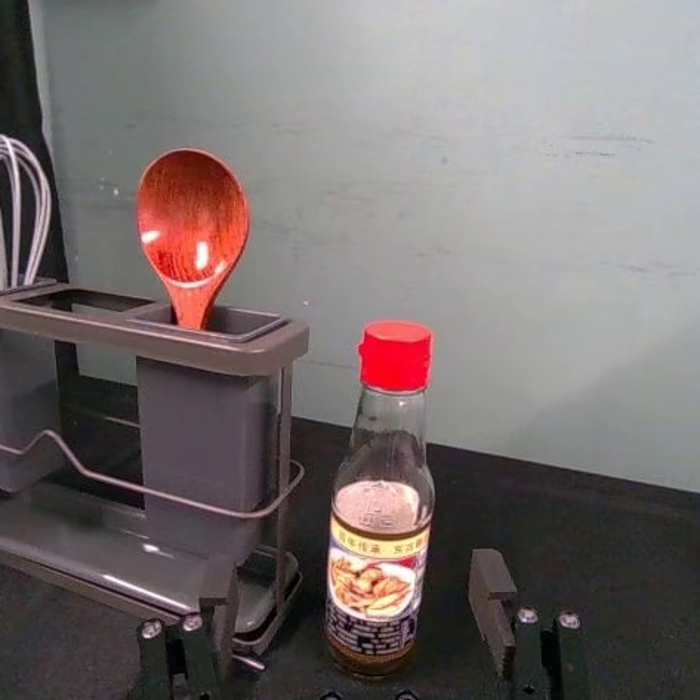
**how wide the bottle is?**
Close to 4.5 centimeters.

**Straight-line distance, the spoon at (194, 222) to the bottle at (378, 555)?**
18.5 centimeters

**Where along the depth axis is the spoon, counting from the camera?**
Approximately 29.9 centimeters.

